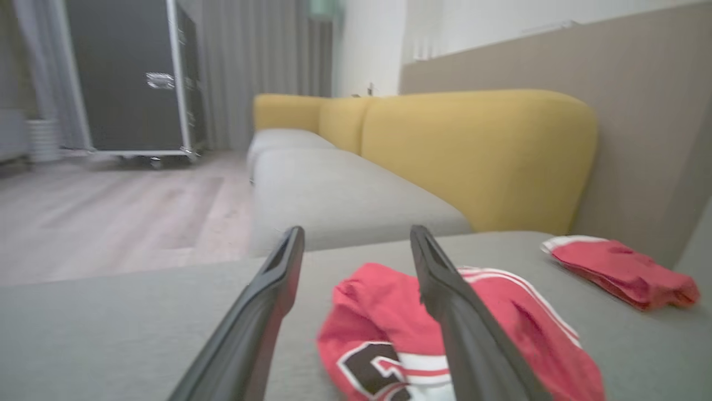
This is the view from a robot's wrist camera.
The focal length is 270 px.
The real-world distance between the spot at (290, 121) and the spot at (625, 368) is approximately 283.7 cm.
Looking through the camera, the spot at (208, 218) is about 143.4 cm away.
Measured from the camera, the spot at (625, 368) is 24.8 cm away.
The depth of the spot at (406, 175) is 116.4 cm.
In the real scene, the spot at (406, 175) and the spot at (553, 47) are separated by 65.3 cm, point to point.
